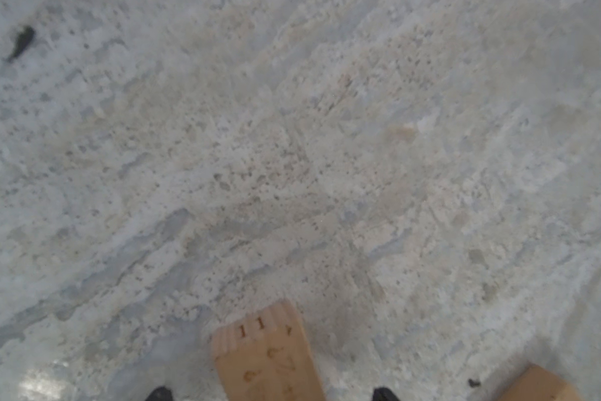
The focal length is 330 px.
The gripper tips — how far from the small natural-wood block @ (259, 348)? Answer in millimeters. about 21 mm
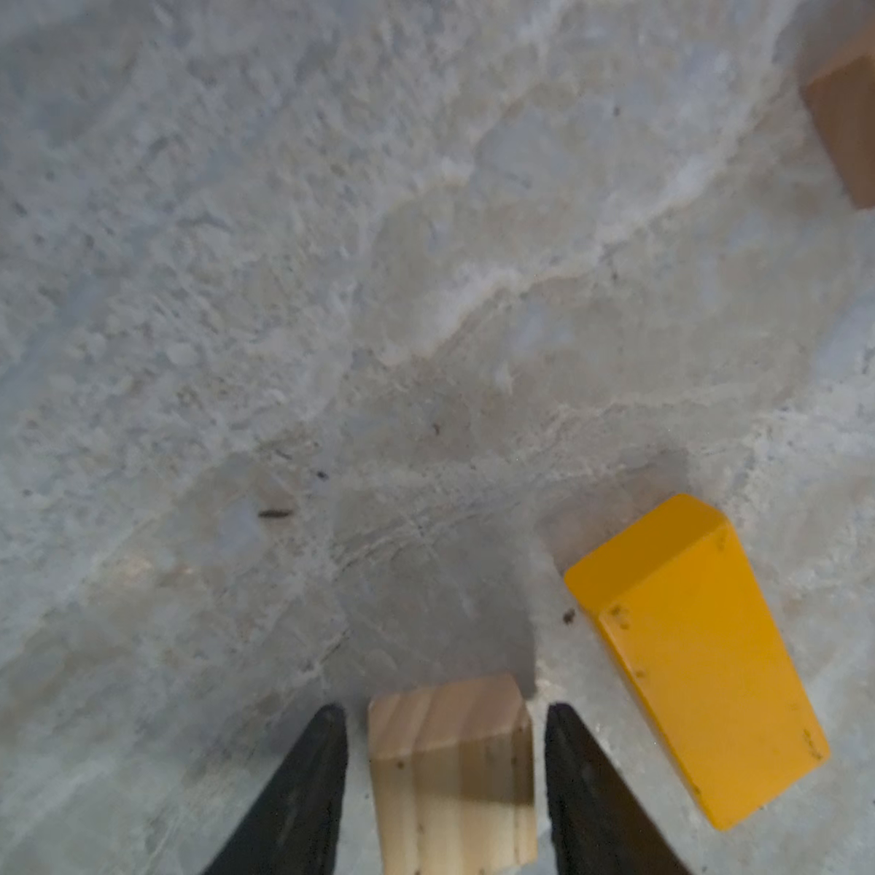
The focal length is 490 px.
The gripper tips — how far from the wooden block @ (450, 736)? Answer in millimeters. about 13 mm
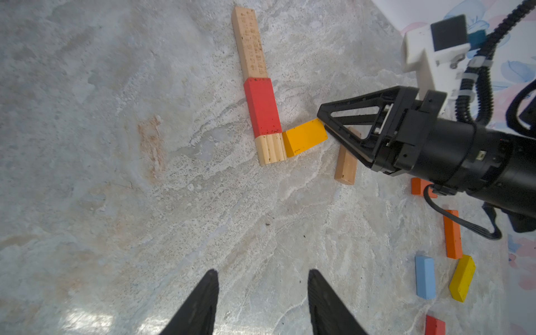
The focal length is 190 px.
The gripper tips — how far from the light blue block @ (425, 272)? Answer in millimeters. about 369 mm
